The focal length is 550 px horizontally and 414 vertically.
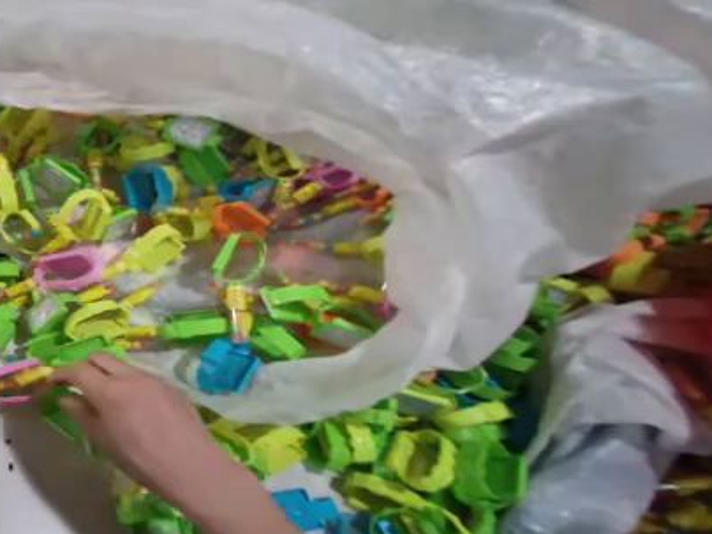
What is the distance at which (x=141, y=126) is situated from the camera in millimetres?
516

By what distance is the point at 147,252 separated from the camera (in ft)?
1.512

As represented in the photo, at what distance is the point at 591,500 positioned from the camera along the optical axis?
1.726ft

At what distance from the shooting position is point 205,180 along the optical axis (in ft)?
1.786

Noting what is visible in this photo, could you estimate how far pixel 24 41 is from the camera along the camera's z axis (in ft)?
1.326

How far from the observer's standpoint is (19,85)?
402 millimetres

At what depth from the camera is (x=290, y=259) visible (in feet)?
1.727

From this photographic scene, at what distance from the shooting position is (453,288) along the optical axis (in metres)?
0.484
